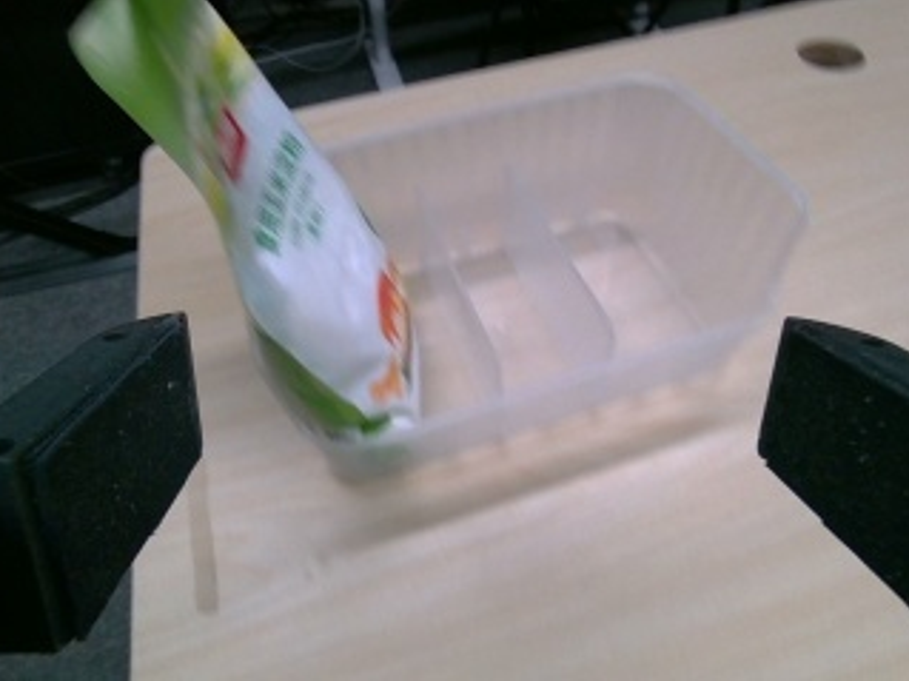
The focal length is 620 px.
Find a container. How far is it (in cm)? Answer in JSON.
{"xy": [588, 223], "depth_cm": 38.7}
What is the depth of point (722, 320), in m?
0.32
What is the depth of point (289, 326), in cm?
22.5
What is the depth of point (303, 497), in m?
0.29
